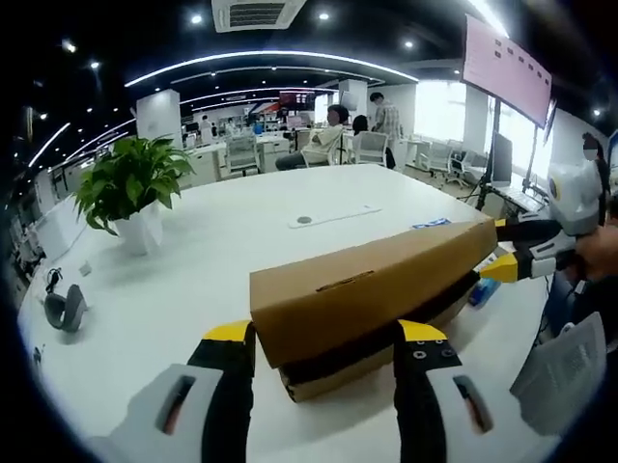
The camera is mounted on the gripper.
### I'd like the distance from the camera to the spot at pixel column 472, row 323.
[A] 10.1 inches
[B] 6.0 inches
[A]

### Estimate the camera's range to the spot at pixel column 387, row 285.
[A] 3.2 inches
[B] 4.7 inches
[B]

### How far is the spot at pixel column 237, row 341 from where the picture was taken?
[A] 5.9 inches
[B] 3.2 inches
[B]

